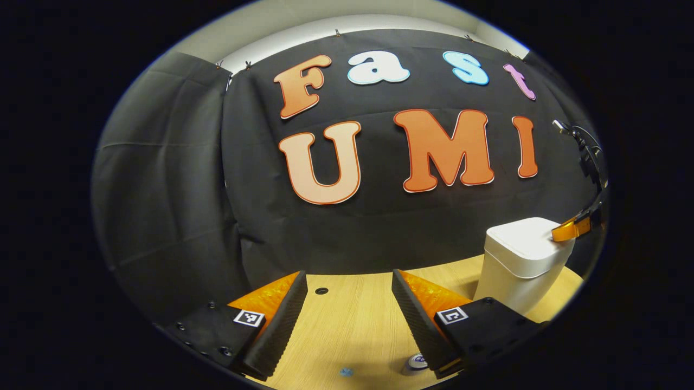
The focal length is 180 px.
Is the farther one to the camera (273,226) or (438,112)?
(273,226)

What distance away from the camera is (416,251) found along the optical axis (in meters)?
0.57

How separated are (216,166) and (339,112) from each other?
54.1cm

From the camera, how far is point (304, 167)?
0.59 meters

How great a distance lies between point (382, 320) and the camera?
0.36 metres

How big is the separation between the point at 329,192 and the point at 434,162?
1.205 ft

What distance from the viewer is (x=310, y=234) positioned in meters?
0.63

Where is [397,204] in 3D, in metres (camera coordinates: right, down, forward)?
(0.165, 0.019, 0.553)

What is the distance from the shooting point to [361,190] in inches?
22.19

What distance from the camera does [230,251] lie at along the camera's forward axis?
55.1 cm

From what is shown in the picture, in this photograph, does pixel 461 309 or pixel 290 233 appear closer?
pixel 461 309

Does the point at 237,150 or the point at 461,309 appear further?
the point at 237,150

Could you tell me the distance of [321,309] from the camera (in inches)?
17.84

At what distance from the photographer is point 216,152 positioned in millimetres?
549

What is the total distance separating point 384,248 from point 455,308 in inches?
21.63

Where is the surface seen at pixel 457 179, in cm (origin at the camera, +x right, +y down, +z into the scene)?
(37.2, -7.8, 49.8)

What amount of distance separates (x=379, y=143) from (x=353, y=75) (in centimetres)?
33.4

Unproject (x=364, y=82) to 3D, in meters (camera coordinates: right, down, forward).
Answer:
(0.063, -0.477, 0.489)

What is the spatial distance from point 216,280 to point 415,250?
2.542ft

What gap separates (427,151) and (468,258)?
515 millimetres

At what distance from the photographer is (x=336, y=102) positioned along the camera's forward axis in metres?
0.53
